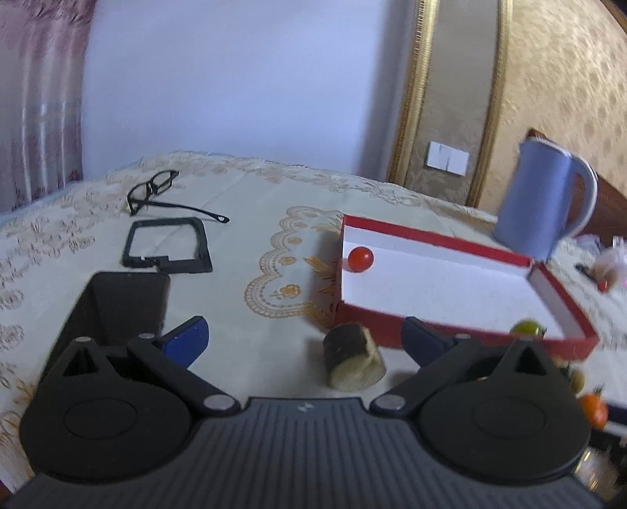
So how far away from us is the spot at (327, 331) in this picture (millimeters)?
Depth: 218 mm.
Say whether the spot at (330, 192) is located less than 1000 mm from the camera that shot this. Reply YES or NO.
YES
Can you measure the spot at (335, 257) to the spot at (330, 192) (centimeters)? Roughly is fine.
About 26 cm, straight-line.
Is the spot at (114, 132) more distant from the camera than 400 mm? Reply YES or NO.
YES
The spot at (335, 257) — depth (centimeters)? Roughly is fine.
The camera is 33 cm from the spot at (335, 257).
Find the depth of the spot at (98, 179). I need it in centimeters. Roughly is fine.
About 46 cm.
